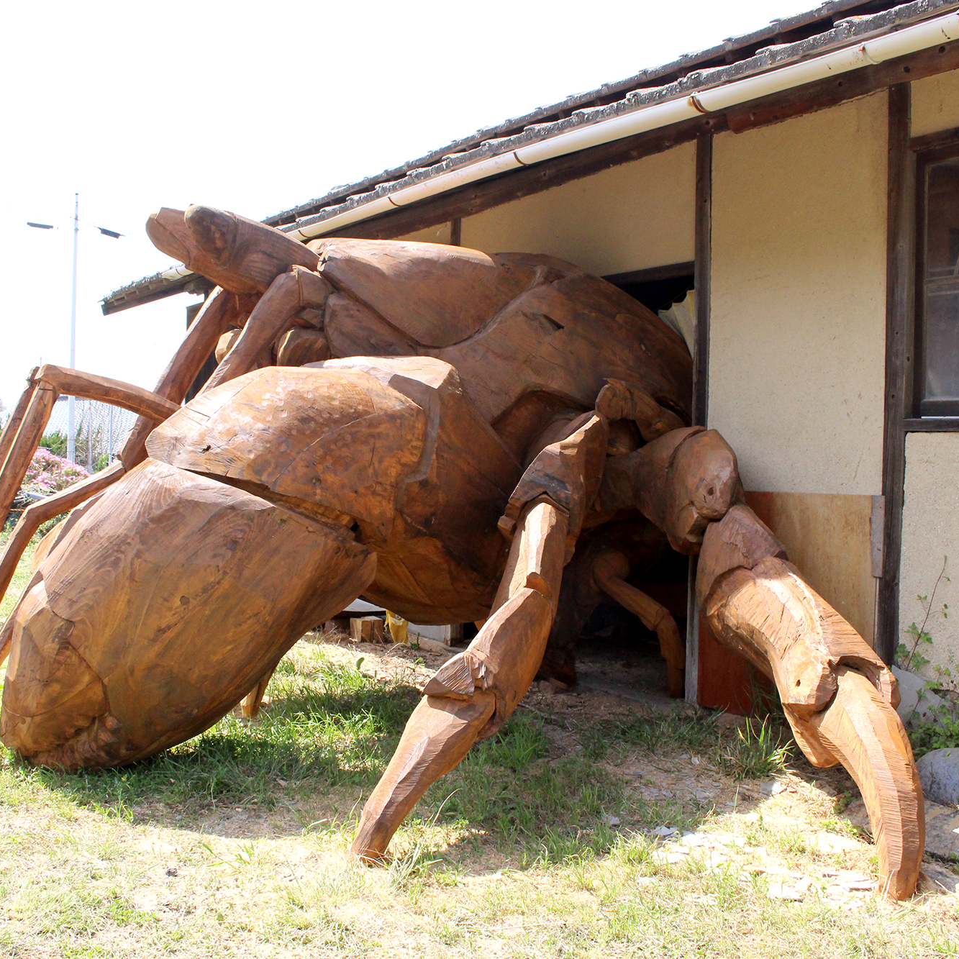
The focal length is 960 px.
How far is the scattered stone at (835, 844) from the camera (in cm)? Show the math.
Edge pixels: (813, 838), (862, 848)
Physical size ≈ 16.2 cm
Size in pixels = sqrt((862 - 813)^2 + (848 - 838)^2) = 50 px
Distance from the camera = focal length * physical size / size in pixels = 960 * 16.2 / 50 = 311.0 cm
